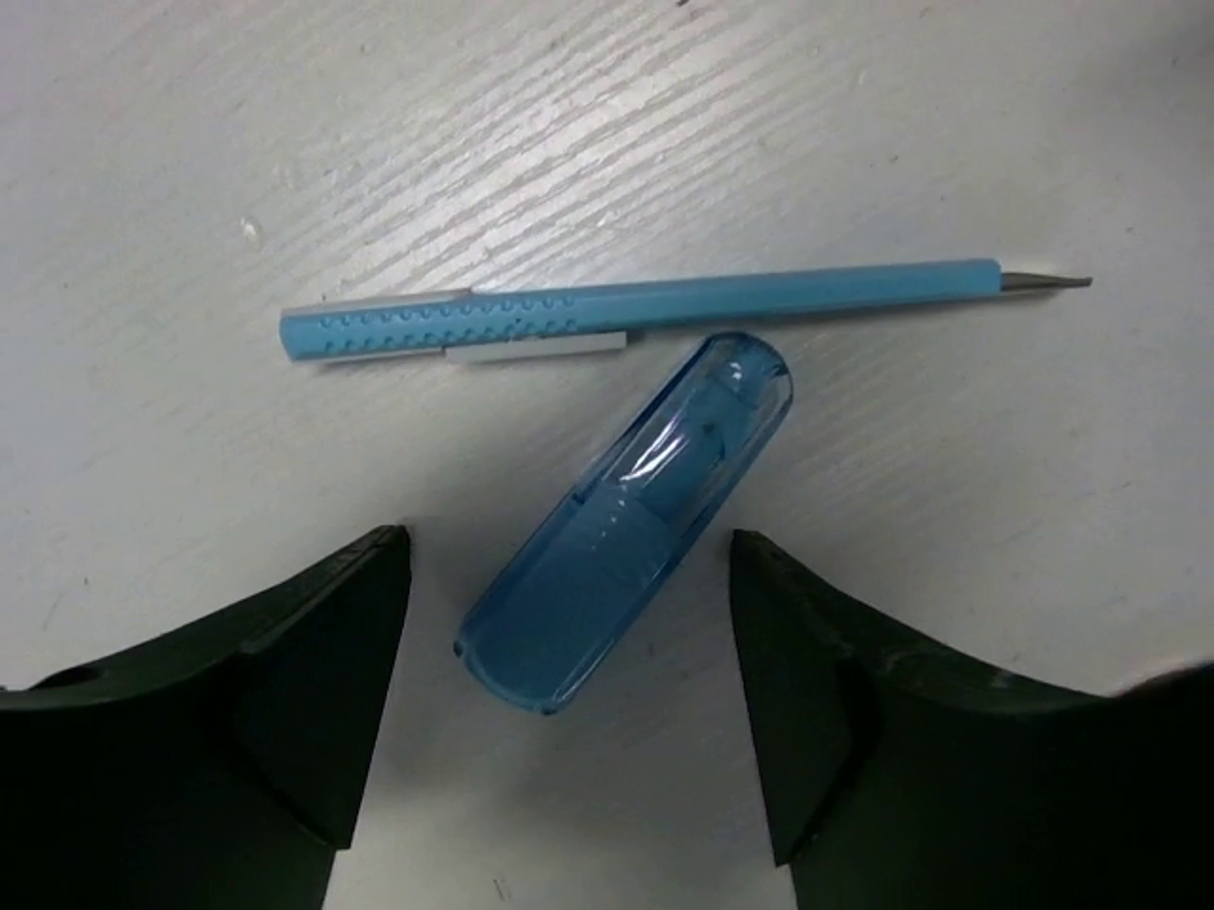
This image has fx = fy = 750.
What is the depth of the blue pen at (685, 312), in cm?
13.8
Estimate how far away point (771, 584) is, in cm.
11.2
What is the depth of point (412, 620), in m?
0.157
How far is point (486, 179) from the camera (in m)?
0.138
